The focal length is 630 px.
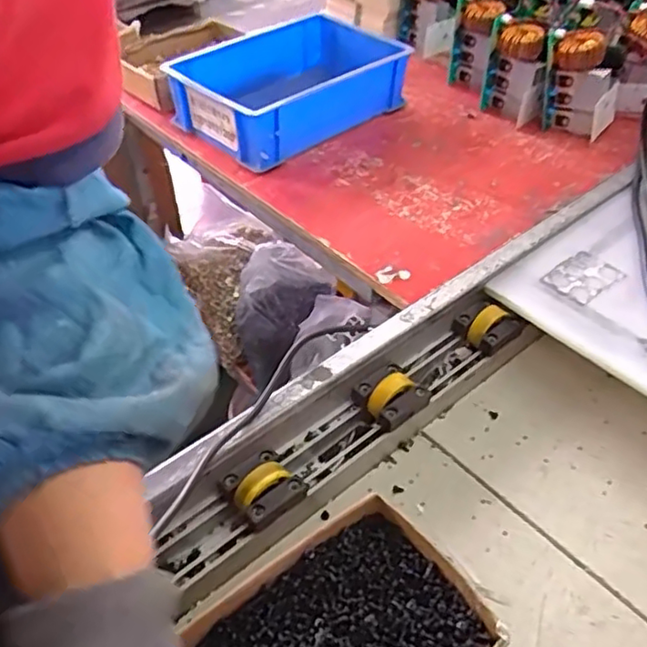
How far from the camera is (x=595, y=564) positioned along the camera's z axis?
0.505m

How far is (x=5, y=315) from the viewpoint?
0.249 meters

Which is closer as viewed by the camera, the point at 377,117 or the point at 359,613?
the point at 359,613

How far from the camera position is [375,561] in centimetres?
47.8

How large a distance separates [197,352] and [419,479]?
1.121ft

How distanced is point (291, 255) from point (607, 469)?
0.660 metres

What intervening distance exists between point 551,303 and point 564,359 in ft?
0.228

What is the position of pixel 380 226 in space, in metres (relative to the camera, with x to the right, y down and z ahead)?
(0.065, -0.111, 0.724)

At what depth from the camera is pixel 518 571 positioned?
50.2 cm

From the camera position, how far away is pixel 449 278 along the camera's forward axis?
25.31 inches

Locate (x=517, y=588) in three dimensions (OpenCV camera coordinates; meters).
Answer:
(0.151, 0.207, 0.493)

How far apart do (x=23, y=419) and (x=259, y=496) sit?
11.81 inches

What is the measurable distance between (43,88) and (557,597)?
48.1 cm

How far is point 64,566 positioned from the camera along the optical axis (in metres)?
0.224

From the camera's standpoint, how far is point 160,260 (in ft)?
0.988

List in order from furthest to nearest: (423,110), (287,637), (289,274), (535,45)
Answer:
(289,274), (423,110), (535,45), (287,637)

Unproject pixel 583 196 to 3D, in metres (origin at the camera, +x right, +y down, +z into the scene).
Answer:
(0.310, -0.152, 0.756)

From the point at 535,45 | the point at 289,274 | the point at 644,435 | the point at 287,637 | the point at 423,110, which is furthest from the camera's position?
the point at 289,274

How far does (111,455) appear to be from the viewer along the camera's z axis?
234mm

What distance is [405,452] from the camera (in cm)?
58.4

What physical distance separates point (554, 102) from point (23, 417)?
2.881 ft

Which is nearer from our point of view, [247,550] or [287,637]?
[287,637]

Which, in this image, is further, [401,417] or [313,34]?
[313,34]
